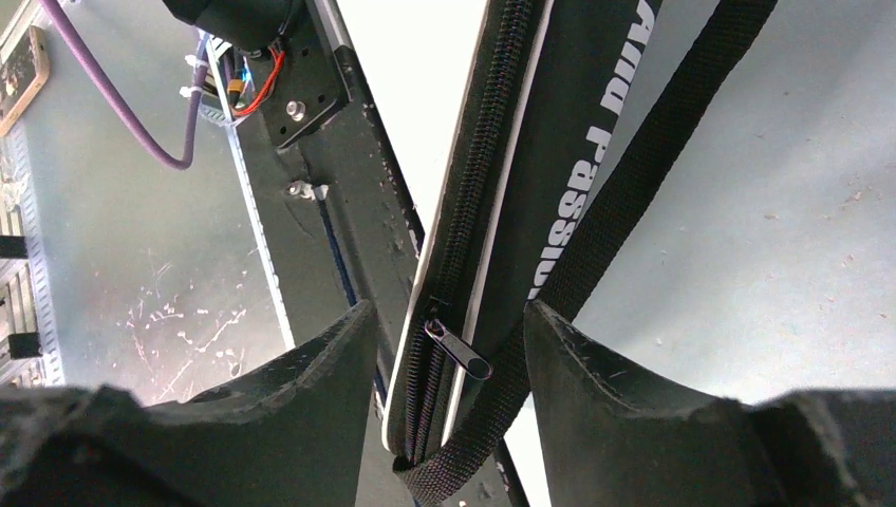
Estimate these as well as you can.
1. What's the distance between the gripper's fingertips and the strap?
7.4 centimeters
